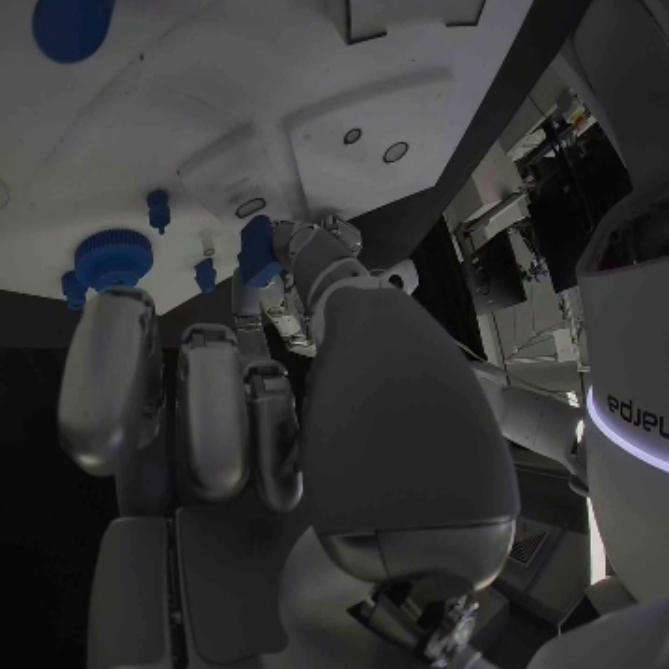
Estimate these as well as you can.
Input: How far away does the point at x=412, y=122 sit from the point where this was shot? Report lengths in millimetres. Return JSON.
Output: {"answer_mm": 151}
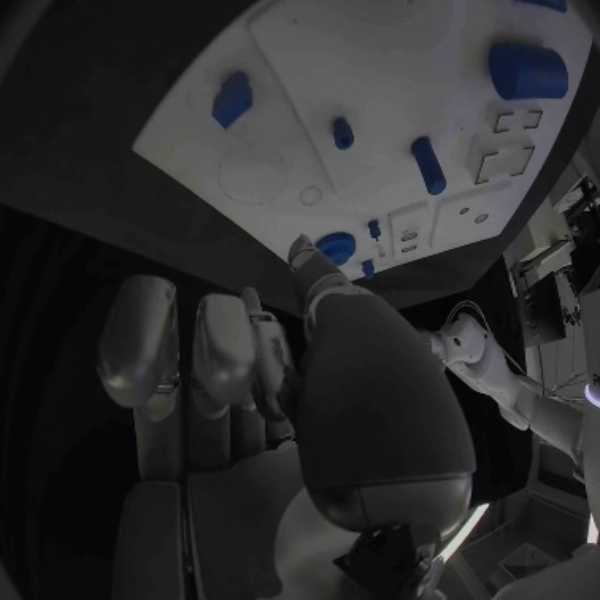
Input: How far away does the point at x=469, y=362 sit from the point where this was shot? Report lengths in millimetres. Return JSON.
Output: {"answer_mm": 395}
